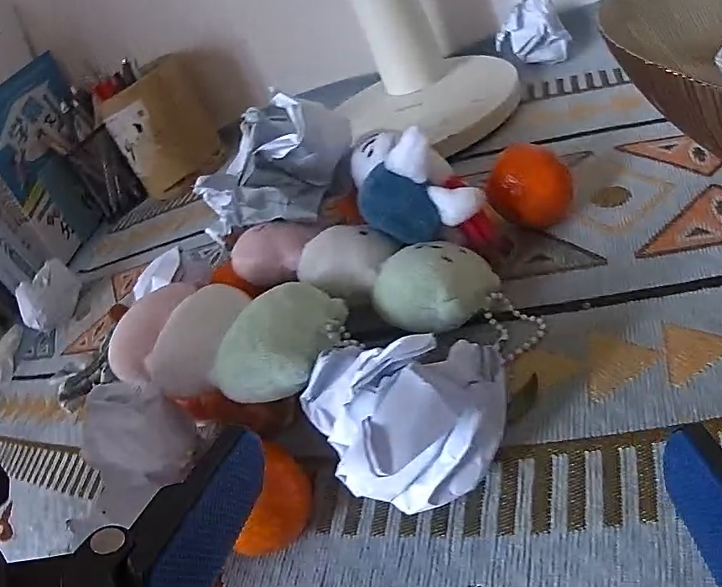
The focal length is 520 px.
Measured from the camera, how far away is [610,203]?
8.37 inches

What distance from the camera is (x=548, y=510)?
0.443 ft

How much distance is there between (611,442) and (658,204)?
11.9 centimetres

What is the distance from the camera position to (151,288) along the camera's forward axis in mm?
258

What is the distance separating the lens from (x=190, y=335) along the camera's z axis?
7.47 inches

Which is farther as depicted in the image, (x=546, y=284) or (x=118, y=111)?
(x=118, y=111)

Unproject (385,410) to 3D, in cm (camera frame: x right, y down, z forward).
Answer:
(0.6, 3.1, 13.3)

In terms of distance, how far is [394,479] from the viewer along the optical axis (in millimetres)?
134

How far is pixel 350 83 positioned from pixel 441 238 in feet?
1.00

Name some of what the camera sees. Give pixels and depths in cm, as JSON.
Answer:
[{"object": "large crumpled paper", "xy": [412, 428], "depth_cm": 13.1}, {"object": "orange", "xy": [278, 504], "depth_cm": 15.5}]

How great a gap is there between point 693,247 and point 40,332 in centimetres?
50.3

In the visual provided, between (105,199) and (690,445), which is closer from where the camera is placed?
(690,445)

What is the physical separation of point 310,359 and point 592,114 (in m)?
0.23

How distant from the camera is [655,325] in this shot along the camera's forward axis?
0.523ft

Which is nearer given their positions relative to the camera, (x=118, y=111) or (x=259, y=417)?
(x=259, y=417)

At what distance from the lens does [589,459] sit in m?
0.14

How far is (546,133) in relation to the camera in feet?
0.91

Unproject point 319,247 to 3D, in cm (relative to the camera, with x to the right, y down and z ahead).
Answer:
(-1.7, -1.8, 20.6)
